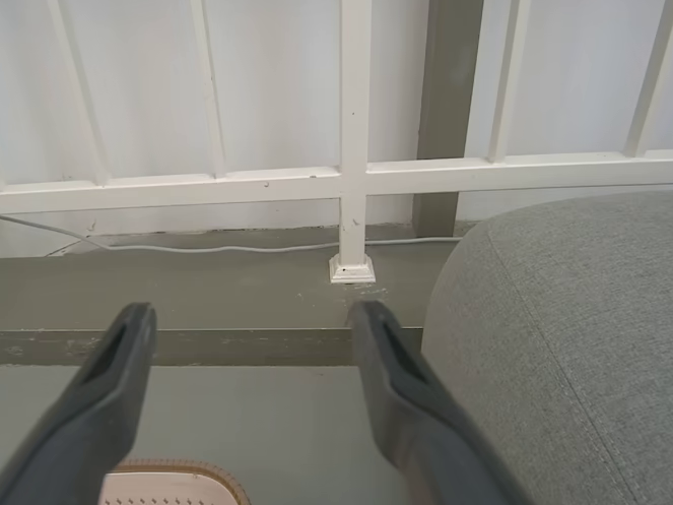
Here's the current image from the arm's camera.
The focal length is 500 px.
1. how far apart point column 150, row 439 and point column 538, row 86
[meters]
0.855 meters
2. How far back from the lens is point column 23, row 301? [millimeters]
795 millimeters
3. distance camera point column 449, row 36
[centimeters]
87.5 centimeters
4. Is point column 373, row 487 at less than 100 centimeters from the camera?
yes
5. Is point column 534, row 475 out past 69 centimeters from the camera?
no
